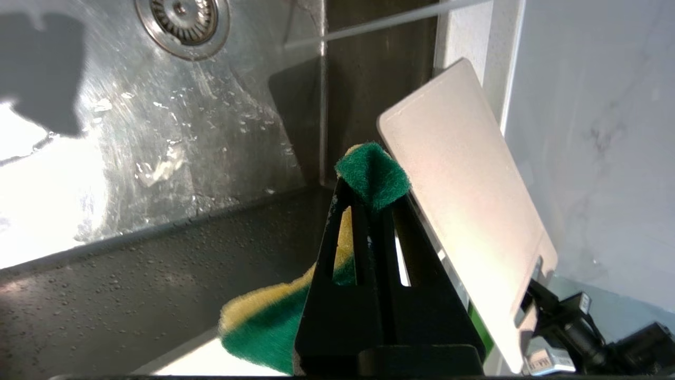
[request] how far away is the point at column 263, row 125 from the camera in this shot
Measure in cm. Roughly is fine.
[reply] 52
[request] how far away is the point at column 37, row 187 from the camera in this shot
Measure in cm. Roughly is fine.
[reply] 34
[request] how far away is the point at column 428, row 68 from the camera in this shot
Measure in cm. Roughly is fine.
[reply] 48
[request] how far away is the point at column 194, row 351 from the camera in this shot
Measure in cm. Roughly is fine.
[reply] 26
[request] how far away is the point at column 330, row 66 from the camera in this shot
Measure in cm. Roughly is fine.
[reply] 57
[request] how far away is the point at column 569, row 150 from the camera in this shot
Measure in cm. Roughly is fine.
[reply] 55
